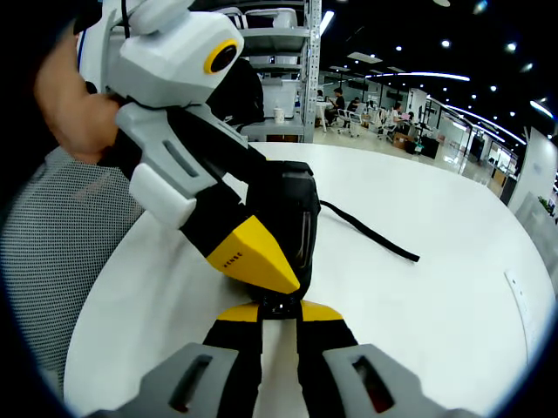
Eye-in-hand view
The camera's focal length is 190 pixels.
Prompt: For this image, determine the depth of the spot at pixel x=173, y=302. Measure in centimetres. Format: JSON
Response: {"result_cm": 11.9}

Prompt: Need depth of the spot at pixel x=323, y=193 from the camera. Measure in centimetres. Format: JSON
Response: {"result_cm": 25.8}

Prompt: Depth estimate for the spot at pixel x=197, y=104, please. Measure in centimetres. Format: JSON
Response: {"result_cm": 11.8}

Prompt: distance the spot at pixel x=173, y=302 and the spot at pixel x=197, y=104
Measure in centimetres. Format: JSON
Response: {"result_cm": 16.3}

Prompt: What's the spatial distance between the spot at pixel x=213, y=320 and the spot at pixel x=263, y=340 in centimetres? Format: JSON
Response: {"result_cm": 4.0}

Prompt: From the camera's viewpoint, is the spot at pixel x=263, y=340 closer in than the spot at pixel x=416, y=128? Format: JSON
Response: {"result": true}

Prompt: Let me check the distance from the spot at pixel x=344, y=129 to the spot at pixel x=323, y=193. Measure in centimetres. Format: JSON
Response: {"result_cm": 464.8}

